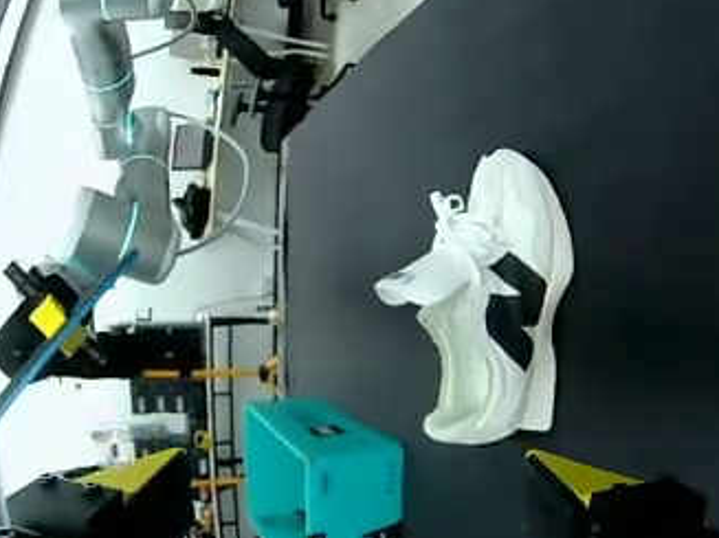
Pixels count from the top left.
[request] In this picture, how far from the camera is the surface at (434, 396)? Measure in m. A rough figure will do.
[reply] It's roughly 0.6 meters from the lens.
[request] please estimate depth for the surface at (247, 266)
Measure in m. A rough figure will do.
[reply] Looks like 3.5 meters.
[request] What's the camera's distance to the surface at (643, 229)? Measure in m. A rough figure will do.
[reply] 0.3 meters, roughly.
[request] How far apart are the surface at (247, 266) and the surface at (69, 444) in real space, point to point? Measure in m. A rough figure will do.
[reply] Around 2.0 meters.
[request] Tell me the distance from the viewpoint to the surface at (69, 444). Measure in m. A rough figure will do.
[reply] It's roughly 2.8 meters from the lens.
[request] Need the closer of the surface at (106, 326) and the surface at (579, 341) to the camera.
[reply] the surface at (579, 341)
